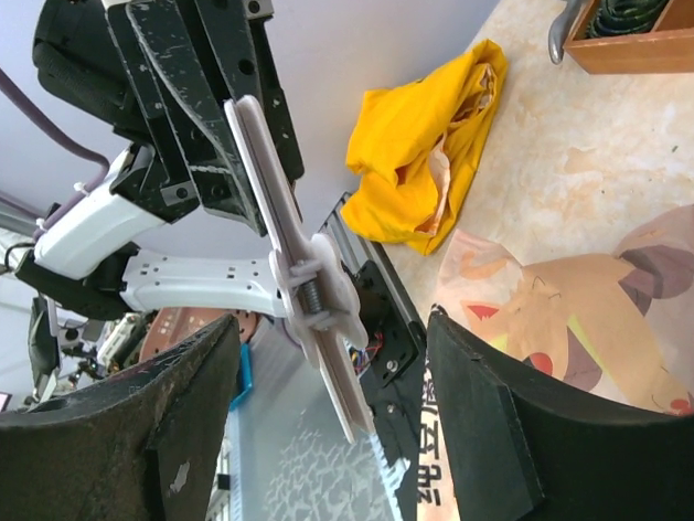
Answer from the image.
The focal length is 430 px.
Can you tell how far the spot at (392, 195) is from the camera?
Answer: About 0.630 metres.
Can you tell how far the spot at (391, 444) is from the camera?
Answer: About 0.488 metres.
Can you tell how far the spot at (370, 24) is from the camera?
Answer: About 0.669 metres.
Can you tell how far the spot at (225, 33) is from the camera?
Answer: About 0.192 metres.
